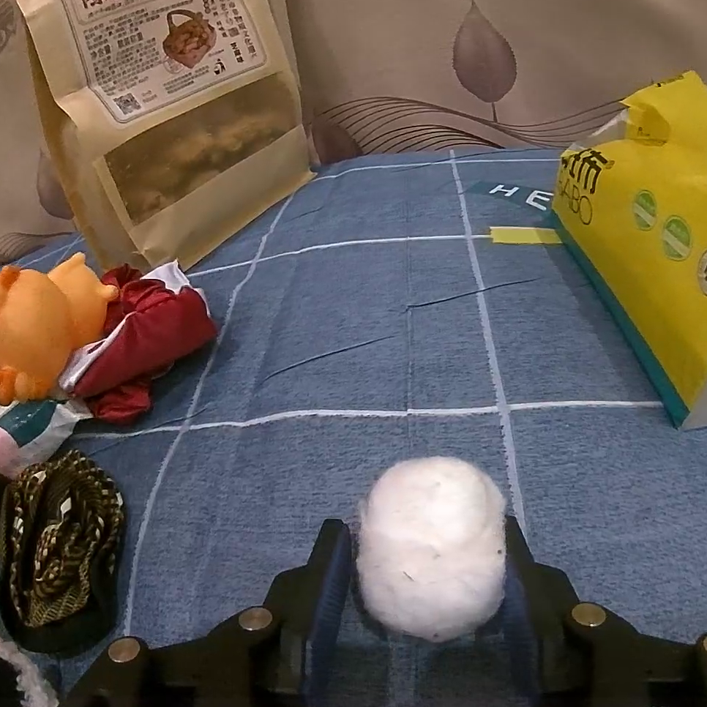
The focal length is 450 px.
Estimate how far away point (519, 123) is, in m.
0.325
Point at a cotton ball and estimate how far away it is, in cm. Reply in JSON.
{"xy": [432, 548], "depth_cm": 9.7}
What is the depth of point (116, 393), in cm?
15.8
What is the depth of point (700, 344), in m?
0.123
